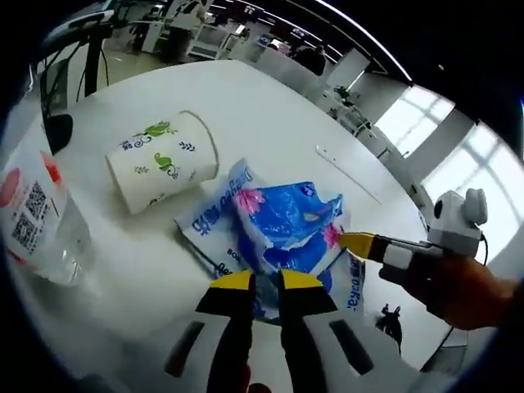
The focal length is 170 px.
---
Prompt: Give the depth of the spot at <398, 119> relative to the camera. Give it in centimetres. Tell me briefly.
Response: Maybe 283.7 centimeters.

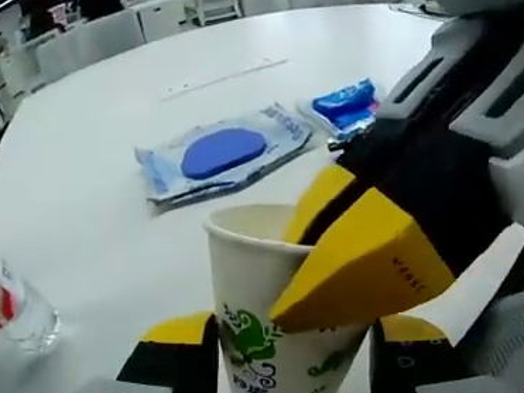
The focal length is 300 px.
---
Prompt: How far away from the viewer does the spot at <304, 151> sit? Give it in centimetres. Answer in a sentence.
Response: Its depth is about 36.2 centimeters.

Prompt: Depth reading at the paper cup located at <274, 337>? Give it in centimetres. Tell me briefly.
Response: 8.5 centimeters from the camera.

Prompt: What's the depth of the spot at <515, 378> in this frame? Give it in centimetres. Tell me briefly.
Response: Around 11.6 centimeters.

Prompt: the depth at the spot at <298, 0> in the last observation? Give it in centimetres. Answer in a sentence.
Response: Its depth is about 138.6 centimeters.

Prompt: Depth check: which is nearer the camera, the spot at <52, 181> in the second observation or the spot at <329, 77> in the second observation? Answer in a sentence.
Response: That's the spot at <52, 181> in the second observation.

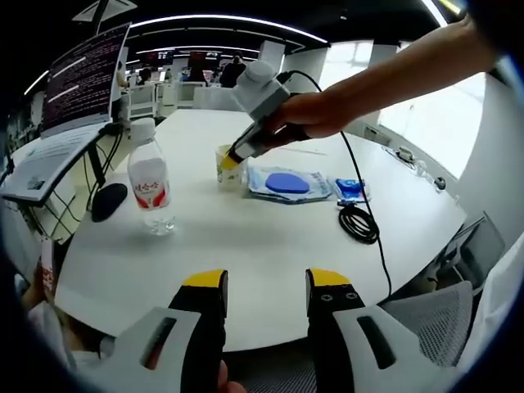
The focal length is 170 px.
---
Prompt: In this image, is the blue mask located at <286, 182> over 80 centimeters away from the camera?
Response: no

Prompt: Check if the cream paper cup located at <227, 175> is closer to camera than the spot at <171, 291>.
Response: no

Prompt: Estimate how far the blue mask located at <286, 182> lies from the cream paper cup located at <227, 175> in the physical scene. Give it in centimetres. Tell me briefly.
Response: ~14.7 centimeters

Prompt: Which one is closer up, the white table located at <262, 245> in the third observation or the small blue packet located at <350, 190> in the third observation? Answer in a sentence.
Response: The white table is nearer the lens.

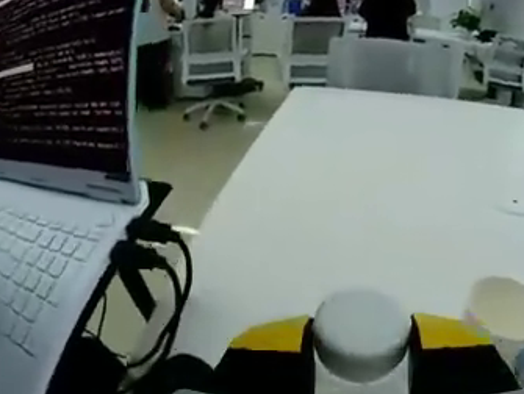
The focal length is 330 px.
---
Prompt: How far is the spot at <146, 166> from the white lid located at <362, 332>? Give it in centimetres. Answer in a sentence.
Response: That's roughly 236.8 centimeters.

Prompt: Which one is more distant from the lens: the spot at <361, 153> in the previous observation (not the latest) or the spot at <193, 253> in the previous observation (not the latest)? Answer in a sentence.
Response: The farther one is the spot at <361, 153> in the previous observation (not the latest).

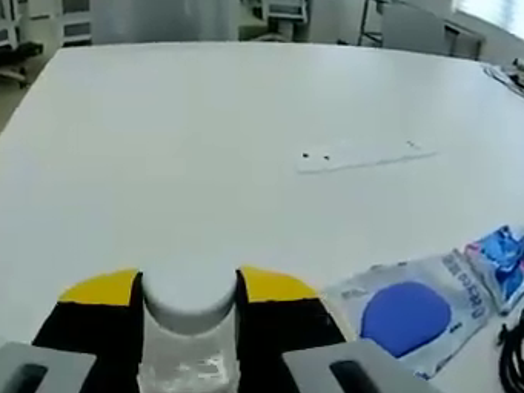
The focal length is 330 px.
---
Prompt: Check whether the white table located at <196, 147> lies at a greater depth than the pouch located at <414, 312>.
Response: yes

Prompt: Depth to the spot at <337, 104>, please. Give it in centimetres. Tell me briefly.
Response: 62.3 centimeters or so.

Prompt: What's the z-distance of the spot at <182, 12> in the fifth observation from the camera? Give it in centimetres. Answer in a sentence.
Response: I'd say 84.1 centimeters.

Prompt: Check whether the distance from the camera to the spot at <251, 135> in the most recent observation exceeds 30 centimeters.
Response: yes

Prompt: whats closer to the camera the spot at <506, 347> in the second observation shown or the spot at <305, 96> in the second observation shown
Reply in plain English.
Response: The spot at <506, 347> in the second observation shown, it seems.

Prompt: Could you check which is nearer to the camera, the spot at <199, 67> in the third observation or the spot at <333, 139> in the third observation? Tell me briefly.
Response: Going with the spot at <333, 139> in the third observation.

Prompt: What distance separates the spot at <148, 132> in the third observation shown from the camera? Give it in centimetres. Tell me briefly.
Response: Somewhere near 14.9 centimeters.

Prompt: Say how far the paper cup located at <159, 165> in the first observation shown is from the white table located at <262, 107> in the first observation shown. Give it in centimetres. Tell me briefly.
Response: About 35.6 centimeters.

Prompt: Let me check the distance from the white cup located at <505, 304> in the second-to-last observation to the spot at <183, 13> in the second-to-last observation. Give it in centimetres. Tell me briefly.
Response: Roughly 324.1 centimeters.

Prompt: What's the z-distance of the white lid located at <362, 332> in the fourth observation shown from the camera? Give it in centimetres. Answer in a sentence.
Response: I'd say 9.5 centimeters.

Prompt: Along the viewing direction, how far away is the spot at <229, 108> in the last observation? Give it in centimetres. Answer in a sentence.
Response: It's roughly 55.6 centimeters from the lens.

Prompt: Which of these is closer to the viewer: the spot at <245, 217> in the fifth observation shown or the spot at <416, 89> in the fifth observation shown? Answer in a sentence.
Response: The spot at <245, 217> in the fifth observation shown sits closer.

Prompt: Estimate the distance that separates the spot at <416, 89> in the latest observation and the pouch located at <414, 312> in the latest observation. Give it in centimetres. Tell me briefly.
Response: Looks like 68.6 centimeters.

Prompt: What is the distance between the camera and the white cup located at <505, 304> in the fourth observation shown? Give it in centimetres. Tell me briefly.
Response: Estimated at 19.6 centimeters.

